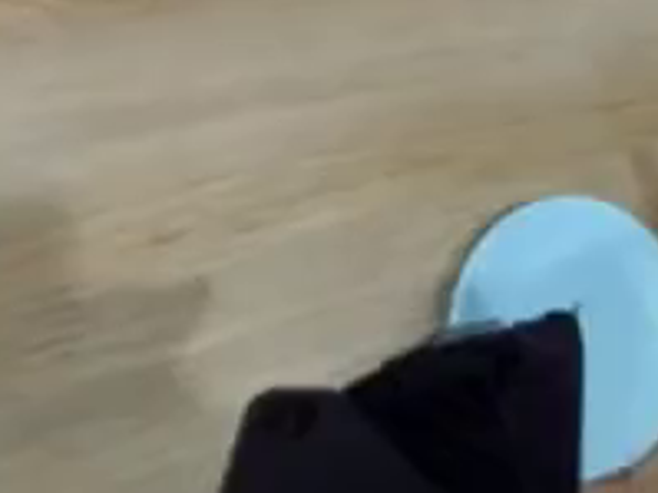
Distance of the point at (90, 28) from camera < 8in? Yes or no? no
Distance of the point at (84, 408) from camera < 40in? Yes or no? yes
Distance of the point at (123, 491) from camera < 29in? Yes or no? yes
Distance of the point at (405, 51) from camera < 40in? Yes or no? yes
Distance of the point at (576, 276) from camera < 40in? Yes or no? yes
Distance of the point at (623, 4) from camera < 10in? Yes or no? no
